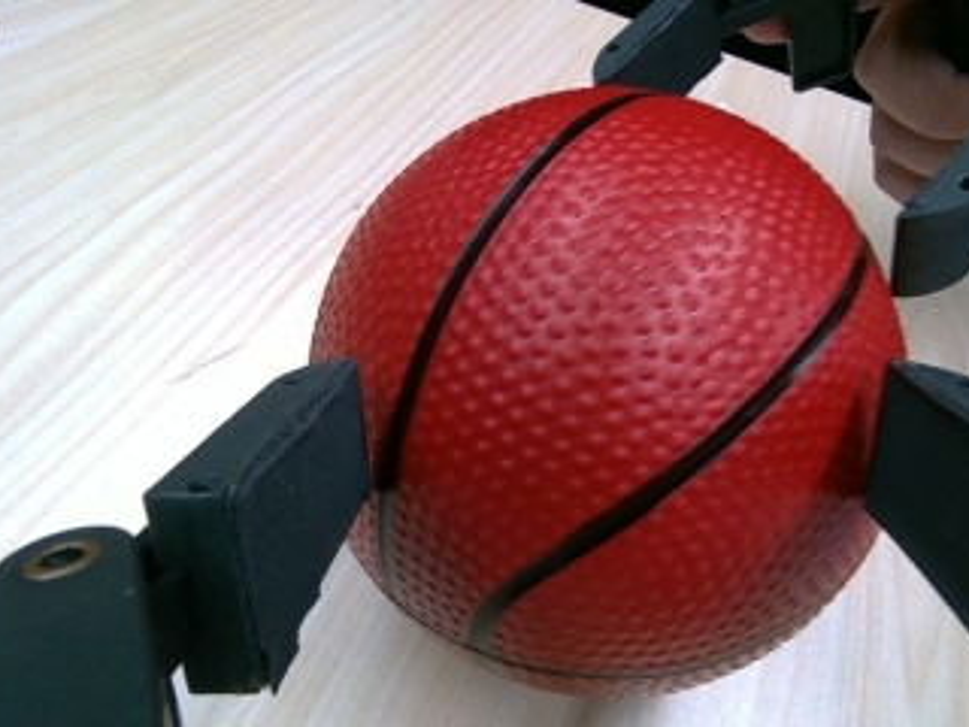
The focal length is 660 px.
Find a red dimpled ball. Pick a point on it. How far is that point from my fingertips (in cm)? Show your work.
Where the fingertips would meet: at (619, 407), depth ~ 11.4 cm
Red dimpled ball: at (610, 313), depth ~ 8.5 cm
Ahead = object depth - fingertip depth = 8.5 - 11.4 = -2.9 cm
Right of the fingertips ~ -0.4 cm
Down from the fingertips ~ -1.4 cm
Total distance = sqrt(ahead**2 + right**2 + down**2) = sqrt((-2.9)**2 + (-0.4)**2 + (-1.4)**2) = 3.2 cm
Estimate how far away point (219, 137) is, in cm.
28.0
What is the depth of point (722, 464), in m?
0.085
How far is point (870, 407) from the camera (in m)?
0.095
